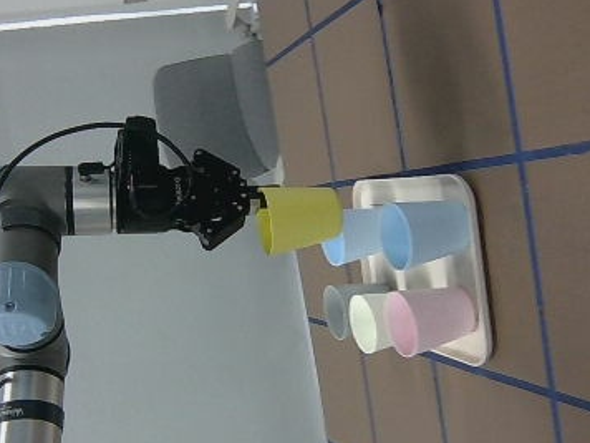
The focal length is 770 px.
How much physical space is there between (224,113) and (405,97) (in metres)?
1.299

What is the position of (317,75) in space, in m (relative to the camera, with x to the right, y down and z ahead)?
(0.034, -0.227, 1.215)

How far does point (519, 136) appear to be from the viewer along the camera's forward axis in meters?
0.765

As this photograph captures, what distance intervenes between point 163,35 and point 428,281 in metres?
1.871

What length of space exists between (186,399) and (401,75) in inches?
71.51

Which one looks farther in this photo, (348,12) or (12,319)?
(348,12)

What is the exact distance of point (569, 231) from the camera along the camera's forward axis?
71.8 cm

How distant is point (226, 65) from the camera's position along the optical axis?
225.3 centimetres

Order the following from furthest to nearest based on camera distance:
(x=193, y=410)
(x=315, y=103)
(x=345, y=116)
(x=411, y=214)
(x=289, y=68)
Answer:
(x=193, y=410) > (x=289, y=68) > (x=315, y=103) > (x=345, y=116) > (x=411, y=214)

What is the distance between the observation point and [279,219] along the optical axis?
0.855 metres

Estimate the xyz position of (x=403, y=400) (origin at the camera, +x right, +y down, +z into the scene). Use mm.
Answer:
(155, 257, 1107)

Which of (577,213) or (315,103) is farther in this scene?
(315,103)

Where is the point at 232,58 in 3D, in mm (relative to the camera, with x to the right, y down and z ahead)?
(-180, -469, 2238)

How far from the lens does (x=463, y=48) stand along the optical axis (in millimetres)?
830

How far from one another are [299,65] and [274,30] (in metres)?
0.122

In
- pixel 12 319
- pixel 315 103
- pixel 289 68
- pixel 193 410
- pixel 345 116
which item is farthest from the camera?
pixel 193 410

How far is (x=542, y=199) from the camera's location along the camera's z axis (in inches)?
29.31

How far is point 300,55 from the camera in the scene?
126.8 centimetres

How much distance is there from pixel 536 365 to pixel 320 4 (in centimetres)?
63.1

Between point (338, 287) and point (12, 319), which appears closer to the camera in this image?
point (12, 319)

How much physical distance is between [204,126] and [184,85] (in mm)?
148

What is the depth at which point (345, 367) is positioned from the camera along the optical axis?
130.7cm

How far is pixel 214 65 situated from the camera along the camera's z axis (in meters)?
2.255
